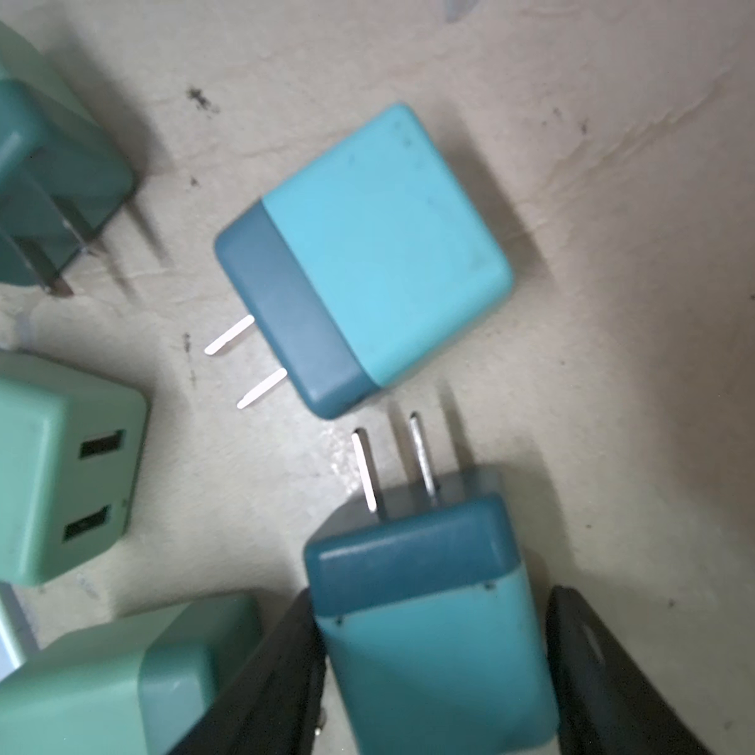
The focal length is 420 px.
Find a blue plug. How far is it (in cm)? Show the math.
Position in the image: (363, 260)
Edges: (276, 188), (405, 372)
Size in pixels = sqrt((405 - 276)**2 + (372 - 188)**2) = 225 px
Real size ~ 4.0 cm
Distance from the camera = focal length * real size / size in pixels = 420 * 4.0 / 225 = 7.5 cm
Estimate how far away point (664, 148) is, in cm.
9.6
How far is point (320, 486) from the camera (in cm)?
10.7
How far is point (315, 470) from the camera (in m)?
0.107
